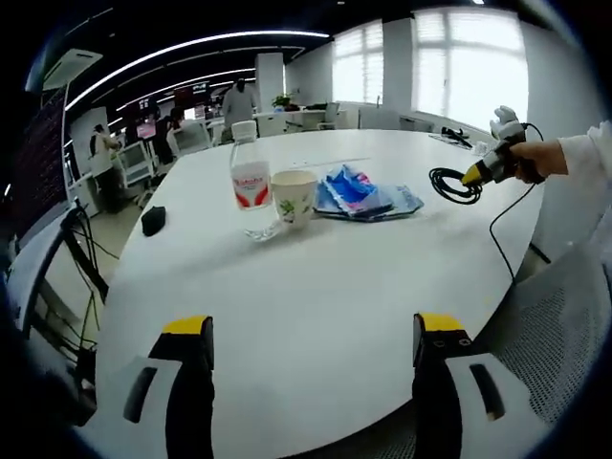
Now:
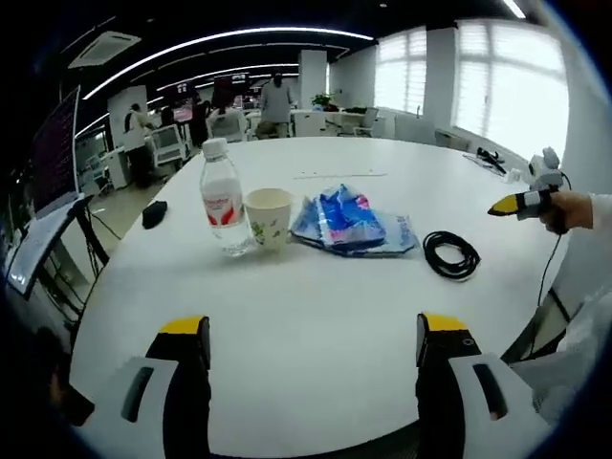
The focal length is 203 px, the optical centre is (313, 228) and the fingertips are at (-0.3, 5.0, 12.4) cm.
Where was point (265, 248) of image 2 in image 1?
[292, 226]
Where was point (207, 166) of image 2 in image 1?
[237, 148]
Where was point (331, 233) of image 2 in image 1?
[348, 205]
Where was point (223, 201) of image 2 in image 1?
[257, 180]
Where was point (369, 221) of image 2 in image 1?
[379, 190]
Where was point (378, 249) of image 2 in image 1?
[392, 212]
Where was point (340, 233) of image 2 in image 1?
[357, 204]
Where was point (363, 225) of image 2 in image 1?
[377, 193]
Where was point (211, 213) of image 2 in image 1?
[244, 194]
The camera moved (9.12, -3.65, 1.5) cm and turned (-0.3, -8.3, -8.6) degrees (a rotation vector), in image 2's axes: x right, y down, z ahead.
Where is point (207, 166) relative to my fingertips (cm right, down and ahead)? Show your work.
In image 1: (237, 148)
Lens distortion: too large to triangulate
Estimated depth ≈ 22.4 cm
Right of the camera ≈ -13.3 cm
Down from the camera ≈ -7.8 cm
From the fingertips = (right, down, depth) − fingertips = (-13.3, -7.8, 22.4) − (-0.3, 5.0, 12.4) = (-13.0, -12.8, 10.0) cm
Would the fingertips close on that exact spot? no
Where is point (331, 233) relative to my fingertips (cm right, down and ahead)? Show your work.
In image 1: (348, 205)
Lens distortion: small
Corrected for the turn = (348, 205) rotated by (0.3, 8.3, 8.6) degrees = (383, 211)
Shift in x = 383 − 331 = 52 px
Pixels from centre = 383 − 313 = 70 px
Depth = (focal length × move right − pixels from centre × move ahead) ÷ shift = (203 × 9.12 − 70 × 1.5) ÷ 52 = (1851.36 − 105) ÷ 52 = 1746.36 ÷ 52 = 33.6 cm
Right of the camera = (x − centre x) × depth ÷ focal length = (331 − 313) × 33.6 ÷ 203 = 3.0 cm
Down from the camera = (y − centre y) × depth ÷ focal length = (233 − 228) × 33.6 ÷ 203 = 0.8 cm
From the fingertips = (right, down, depth) − fingertips = (3.0, 0.8, 33.6) − (-0.3, 5.0, 12.4) = (3.3, -4.2, 21.2) cm
Would the fingertips close on that exact spot? no
